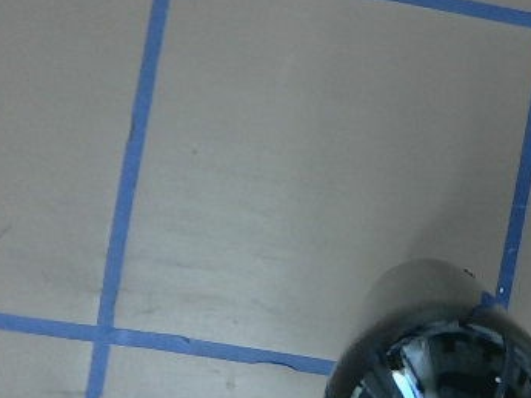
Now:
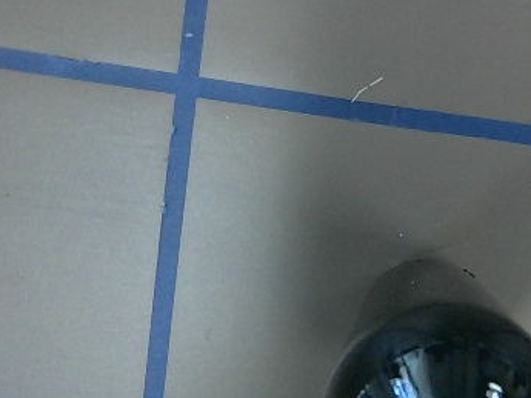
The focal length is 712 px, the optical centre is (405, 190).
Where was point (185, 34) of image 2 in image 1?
hidden
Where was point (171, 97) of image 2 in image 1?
out of view
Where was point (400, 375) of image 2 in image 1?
moved
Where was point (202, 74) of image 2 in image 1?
hidden
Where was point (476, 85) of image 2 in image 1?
out of view
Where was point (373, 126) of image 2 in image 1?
out of view
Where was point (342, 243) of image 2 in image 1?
out of view
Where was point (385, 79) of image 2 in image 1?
out of view
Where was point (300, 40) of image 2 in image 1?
out of view
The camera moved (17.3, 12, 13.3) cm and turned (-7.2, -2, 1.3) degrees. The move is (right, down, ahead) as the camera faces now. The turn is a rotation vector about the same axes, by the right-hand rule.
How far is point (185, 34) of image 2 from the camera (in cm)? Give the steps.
Same point in image 1: hidden, so can't triangulate
Depth by eye ≈ 33.4 cm
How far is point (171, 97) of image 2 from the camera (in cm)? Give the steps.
Same point in image 1: out of view, so can't triangulate
Depth by eye ≈ 33.8 cm
